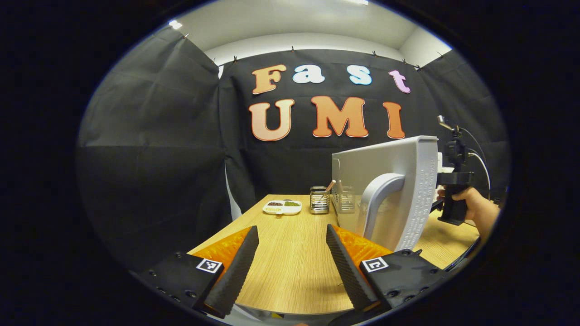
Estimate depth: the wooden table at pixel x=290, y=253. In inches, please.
Approximately 10.9 inches.
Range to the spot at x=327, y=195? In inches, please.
Approximately 22.3 inches.
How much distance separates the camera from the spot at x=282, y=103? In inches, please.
Approximately 34.9 inches.
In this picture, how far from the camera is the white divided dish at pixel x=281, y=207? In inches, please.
Approximately 23.6 inches.
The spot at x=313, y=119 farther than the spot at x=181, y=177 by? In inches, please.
Approximately 11.7 inches.
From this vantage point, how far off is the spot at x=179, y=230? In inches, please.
Approximately 19.7 inches.
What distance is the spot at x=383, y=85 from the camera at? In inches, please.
Approximately 30.0 inches.
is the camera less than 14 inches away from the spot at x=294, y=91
Nope.
